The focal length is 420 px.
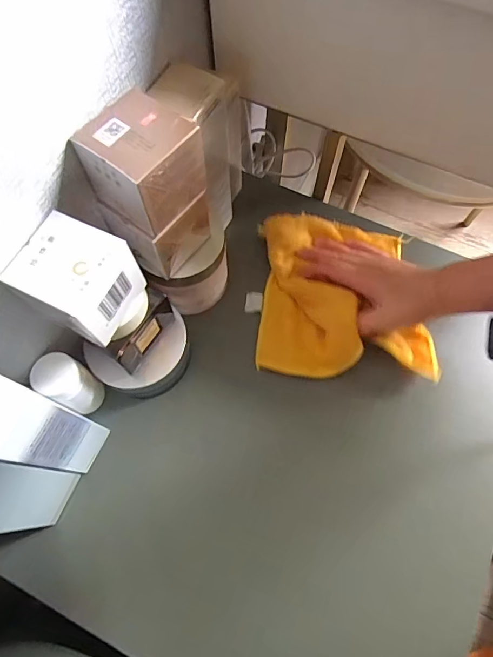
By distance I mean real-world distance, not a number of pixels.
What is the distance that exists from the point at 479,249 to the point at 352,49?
88.0 centimetres

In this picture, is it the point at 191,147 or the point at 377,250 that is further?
the point at 377,250

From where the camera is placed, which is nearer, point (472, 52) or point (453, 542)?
point (472, 52)

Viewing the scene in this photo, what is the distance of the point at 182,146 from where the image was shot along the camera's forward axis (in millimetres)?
272

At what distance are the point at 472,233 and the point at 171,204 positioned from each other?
0.967 metres

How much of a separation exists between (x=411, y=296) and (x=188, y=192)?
22.2 centimetres

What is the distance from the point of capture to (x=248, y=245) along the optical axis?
486 millimetres

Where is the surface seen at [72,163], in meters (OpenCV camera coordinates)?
(-0.119, -0.113, 0.289)

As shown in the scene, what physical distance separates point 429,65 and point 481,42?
3.6cm

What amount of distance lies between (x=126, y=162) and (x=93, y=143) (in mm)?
28

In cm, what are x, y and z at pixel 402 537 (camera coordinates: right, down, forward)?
(14.7, 19.7, 39.7)

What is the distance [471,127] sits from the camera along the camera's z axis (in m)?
0.349

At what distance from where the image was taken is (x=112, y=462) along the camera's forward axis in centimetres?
39.2

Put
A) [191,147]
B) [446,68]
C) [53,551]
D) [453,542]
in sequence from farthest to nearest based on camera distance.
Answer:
[453,542]
[53,551]
[446,68]
[191,147]

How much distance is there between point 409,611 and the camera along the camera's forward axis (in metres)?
0.372

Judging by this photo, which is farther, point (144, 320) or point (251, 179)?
point (251, 179)

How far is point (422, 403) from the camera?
42.4 cm

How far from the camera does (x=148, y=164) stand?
0.264m

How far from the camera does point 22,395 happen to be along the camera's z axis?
0.898ft

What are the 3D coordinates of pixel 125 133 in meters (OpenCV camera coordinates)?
(-0.078, -0.127, 0.273)

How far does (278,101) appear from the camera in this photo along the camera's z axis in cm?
38.8

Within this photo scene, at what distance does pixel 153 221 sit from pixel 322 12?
188 mm

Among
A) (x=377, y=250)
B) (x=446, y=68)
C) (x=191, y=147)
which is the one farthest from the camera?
(x=377, y=250)
